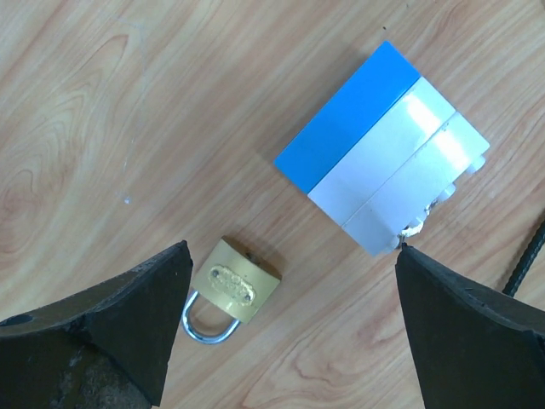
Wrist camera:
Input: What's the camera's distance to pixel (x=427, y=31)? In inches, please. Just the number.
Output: 6.3
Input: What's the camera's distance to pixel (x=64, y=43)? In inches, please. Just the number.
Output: 7.3
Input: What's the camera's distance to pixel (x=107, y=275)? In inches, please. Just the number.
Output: 8.2
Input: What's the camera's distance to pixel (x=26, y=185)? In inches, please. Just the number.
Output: 8.0
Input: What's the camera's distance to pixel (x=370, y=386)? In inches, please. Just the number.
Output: 7.8
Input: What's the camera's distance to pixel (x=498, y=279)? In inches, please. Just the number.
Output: 6.9
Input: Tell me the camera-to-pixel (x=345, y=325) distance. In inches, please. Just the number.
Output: 7.6
